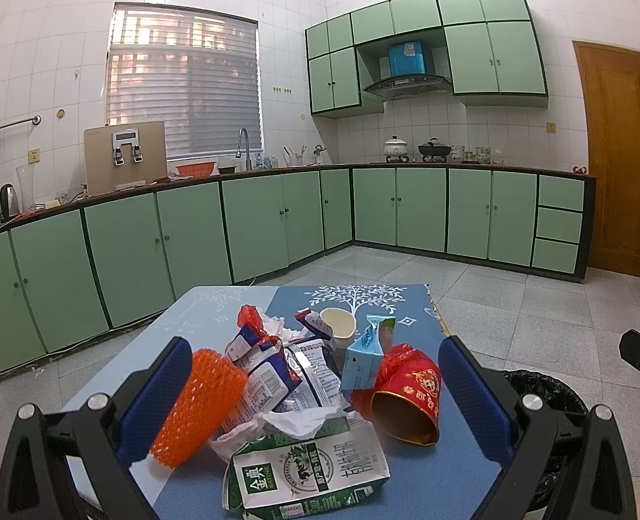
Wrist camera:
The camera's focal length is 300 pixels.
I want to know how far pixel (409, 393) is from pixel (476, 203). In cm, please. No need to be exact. It's about 219 cm.
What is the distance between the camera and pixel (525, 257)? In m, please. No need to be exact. Roughly 1.89 m.
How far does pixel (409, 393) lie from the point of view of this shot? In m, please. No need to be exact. The camera is 0.26 m from pixel (409, 393).
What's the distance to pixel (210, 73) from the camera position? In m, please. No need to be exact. Its depth is about 2.05 m.
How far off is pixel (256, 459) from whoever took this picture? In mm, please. Maybe 214 mm.
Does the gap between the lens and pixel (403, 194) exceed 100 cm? yes
